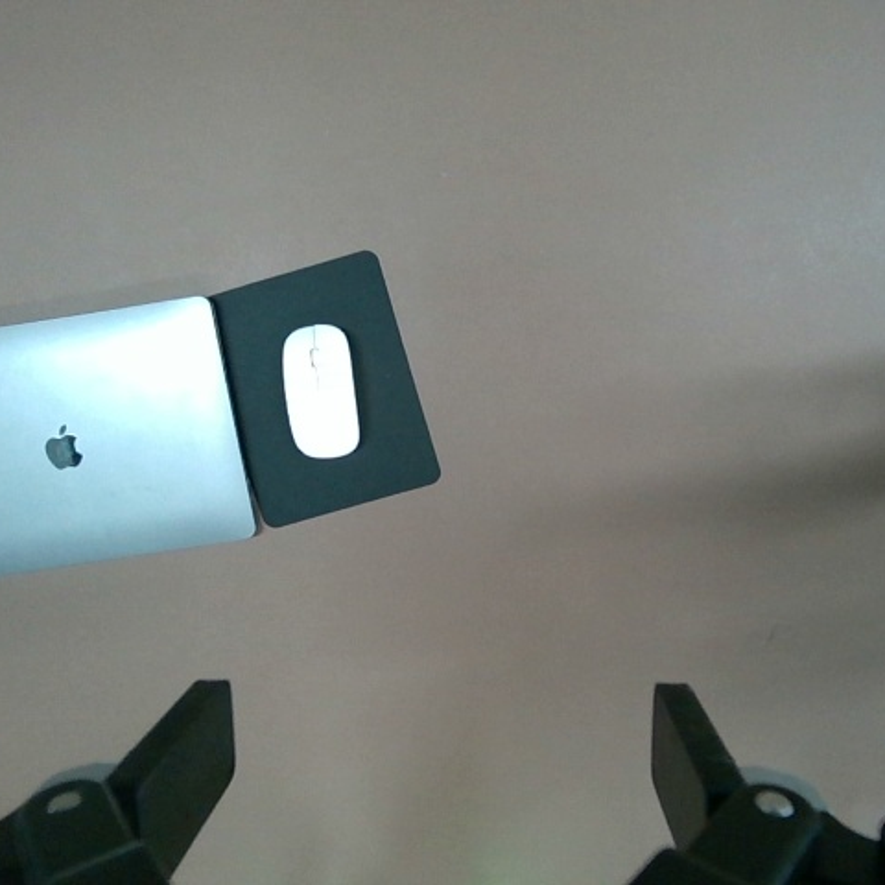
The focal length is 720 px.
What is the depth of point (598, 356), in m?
0.622
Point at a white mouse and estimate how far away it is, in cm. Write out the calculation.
Location: (316, 358)
Edges: (312, 327), (327, 457)
Apparent span = √((327 − 312)² + (457 − 327)²) = 131 px
Actual span ≈ 11.0 cm
Depth = focal length × actual span / apparent span = 720 × 11.0 / 131 = 60.5 cm
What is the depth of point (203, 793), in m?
0.133
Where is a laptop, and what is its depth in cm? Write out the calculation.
Location: (69, 441)
Edges: (46, 321), (83, 560)
Apparent span = √((83 − 46)² + (560 − 321)²) = 242 px
Actual span ≈ 20.7 cm
Depth = focal length × actual span / apparent span = 720 × 20.7 / 242 = 61.6 cm
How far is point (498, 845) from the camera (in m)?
0.684
